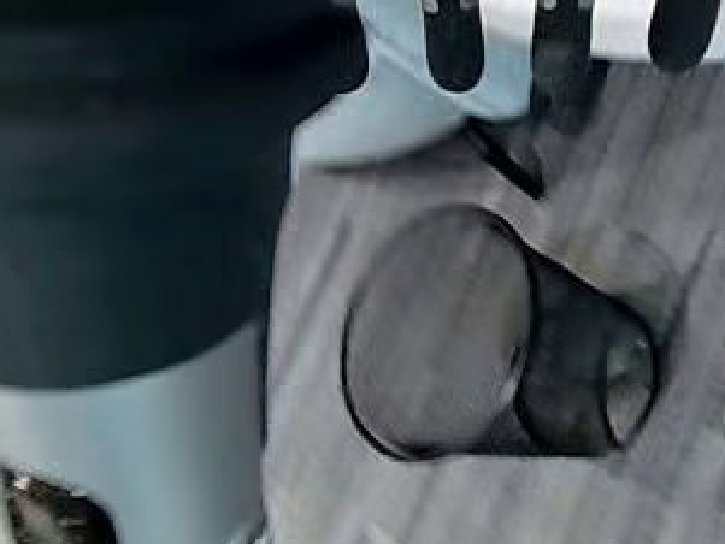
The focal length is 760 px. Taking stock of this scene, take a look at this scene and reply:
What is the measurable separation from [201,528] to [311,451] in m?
0.92

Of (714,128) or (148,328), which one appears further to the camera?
(714,128)

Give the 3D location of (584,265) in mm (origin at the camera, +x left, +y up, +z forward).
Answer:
(-249, 7, 821)

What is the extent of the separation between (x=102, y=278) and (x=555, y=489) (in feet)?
2.63

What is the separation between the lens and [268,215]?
0.07 m

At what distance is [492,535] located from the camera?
0.83 metres

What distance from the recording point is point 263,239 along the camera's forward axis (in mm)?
70

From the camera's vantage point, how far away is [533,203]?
87.7 centimetres

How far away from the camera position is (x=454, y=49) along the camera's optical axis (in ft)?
0.56

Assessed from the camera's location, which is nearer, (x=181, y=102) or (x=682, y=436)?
(x=181, y=102)

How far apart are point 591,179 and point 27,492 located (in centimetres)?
81.2

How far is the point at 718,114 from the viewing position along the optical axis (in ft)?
2.51

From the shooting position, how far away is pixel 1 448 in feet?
0.22

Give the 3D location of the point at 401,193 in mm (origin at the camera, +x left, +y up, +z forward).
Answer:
(-55, 106, 1010)

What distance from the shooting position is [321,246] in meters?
1.08

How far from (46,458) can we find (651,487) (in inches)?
29.80

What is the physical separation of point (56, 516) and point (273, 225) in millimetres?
57

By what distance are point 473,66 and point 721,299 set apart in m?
0.64

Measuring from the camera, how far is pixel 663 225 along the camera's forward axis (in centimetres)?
77.6

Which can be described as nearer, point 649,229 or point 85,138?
point 85,138

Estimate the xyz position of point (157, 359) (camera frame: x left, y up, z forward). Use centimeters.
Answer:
(1.6, -0.7, 6.2)
